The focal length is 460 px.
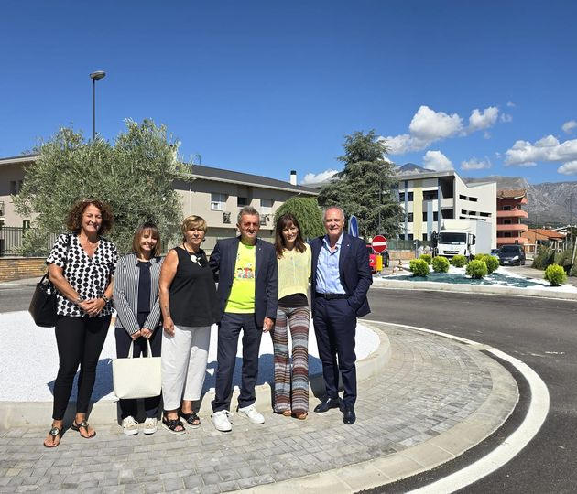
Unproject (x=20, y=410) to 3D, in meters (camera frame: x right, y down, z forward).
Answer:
(-2.26, 1.38, 3.91)

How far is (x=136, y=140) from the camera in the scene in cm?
1672

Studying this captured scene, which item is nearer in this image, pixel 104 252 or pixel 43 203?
pixel 104 252

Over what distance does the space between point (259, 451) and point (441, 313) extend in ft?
29.3

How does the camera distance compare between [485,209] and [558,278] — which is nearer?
[558,278]

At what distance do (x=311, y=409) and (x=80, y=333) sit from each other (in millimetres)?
2207

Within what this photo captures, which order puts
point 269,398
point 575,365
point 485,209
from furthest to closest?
point 485,209 → point 575,365 → point 269,398

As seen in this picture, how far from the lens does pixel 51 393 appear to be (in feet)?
14.9

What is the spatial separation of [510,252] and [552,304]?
75.9 feet

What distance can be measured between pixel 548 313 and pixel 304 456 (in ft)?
33.3

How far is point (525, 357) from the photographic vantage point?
22.5 feet

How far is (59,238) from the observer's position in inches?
143

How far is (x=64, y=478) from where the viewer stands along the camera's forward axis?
3.02 metres

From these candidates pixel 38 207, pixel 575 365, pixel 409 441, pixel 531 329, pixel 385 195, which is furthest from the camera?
pixel 385 195

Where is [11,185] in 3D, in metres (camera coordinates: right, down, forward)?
(-18.22, -4.07, 30.55)

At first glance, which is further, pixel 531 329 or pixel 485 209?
pixel 485 209

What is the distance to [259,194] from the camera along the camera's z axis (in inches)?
1575

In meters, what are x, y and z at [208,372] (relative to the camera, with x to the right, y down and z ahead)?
(-0.92, 1.45, 5.35)

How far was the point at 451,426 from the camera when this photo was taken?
13.3 feet

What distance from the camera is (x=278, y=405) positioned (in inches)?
169

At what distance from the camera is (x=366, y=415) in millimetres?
4277

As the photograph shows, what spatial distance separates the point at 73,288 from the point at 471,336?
7155mm

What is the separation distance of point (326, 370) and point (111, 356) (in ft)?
10.9
